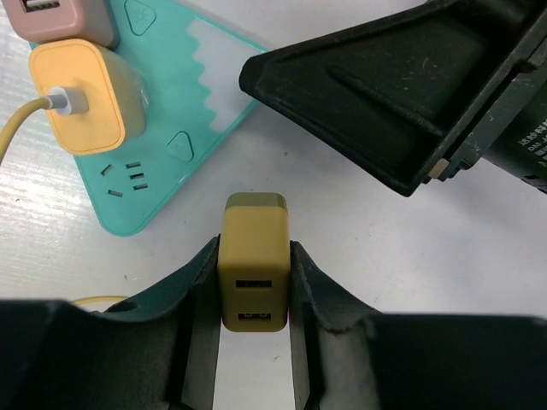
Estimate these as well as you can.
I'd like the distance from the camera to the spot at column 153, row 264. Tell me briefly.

23.6 cm.

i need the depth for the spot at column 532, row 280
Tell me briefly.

About 40.0 cm.

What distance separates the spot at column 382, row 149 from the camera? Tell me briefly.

Somewhere near 13.4 cm.

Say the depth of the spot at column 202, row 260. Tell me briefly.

Roughly 11.3 cm.

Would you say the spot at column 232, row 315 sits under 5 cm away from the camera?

no

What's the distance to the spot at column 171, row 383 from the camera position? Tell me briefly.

Close to 6.9 cm.

